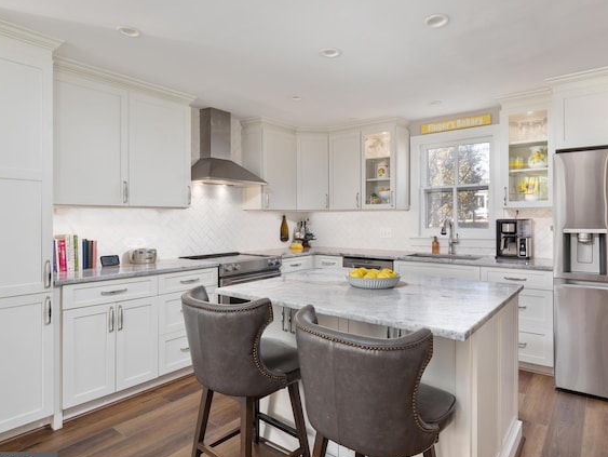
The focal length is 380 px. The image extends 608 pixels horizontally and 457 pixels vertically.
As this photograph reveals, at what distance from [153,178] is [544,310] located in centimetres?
364

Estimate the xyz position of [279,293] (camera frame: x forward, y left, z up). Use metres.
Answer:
(2.11, 0.13, -0.36)

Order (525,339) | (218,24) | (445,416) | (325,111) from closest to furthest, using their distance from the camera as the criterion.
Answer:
(445,416) → (218,24) → (525,339) → (325,111)

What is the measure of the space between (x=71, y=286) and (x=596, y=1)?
3618mm

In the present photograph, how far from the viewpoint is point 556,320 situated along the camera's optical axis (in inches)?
119

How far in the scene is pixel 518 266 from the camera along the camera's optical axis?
330 centimetres

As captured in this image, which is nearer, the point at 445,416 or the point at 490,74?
the point at 445,416

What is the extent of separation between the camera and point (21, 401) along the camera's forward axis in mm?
2436

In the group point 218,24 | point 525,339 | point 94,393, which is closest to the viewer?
point 218,24

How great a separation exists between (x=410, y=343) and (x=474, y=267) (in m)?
2.69

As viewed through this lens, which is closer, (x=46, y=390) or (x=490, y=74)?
(x=46, y=390)

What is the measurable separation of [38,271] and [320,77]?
97.6 inches

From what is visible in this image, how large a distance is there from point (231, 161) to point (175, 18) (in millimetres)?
2085

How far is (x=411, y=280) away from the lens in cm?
252

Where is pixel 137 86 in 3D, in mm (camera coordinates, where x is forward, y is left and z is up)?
(3287, 1418, 1212)

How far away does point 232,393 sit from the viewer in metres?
1.71

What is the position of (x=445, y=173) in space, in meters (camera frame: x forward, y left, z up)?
(4.48, -1.70, 0.66)

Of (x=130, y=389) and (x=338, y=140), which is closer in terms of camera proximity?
(x=130, y=389)

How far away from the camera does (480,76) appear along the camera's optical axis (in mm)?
3084

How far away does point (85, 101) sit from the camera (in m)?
2.99

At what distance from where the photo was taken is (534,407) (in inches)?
109

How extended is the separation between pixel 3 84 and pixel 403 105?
331cm

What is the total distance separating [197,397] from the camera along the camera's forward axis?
9.96ft
